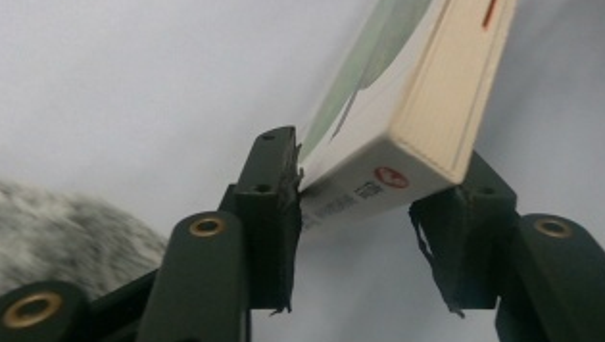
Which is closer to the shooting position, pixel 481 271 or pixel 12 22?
pixel 481 271

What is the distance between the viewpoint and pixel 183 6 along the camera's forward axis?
0.856 feet

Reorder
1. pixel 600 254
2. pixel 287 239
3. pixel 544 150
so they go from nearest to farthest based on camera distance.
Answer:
pixel 600 254 → pixel 287 239 → pixel 544 150

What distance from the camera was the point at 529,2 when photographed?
237 mm

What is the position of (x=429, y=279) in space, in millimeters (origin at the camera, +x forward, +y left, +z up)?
(173, -54, -46)

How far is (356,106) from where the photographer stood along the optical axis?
10.0 centimetres

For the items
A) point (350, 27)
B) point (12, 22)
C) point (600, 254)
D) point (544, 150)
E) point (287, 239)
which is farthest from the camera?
point (12, 22)

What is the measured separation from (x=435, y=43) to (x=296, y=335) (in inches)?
5.18

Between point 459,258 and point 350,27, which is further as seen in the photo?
point 350,27

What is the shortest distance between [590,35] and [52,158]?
0.296 m

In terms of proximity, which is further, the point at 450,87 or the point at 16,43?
the point at 16,43

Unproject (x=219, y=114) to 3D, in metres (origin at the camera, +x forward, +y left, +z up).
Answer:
(0.222, 0.043, 0.030)

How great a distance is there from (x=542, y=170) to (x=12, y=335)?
202 mm

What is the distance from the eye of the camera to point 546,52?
0.719 ft

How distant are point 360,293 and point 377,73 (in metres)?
0.106

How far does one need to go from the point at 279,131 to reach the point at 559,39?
0.637ft

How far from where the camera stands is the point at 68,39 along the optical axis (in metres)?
0.257

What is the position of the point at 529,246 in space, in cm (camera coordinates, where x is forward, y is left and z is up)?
(6.8, -3.9, -1.3)

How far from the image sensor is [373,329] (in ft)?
0.549

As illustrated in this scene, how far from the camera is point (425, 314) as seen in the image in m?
0.167

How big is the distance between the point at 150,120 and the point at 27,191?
0.118 metres

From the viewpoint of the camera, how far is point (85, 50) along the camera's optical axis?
0.252 metres

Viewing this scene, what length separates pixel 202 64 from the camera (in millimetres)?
239
